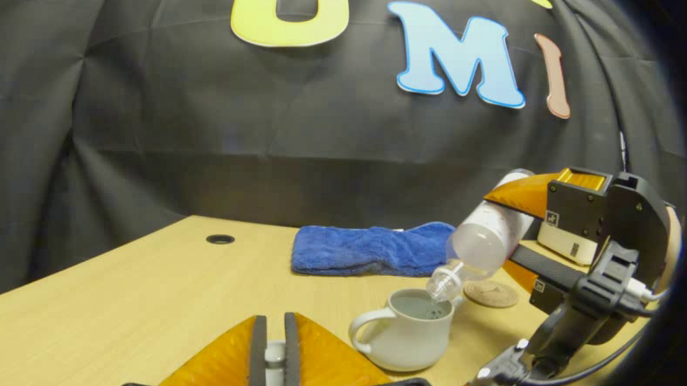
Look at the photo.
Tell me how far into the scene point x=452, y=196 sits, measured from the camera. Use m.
Roughly 0.676 metres.

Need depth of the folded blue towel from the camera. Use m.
Roughly 0.446 metres.

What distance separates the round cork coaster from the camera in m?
Roughly 0.357 metres.

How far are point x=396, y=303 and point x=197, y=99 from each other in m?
Roughly 0.634 metres.

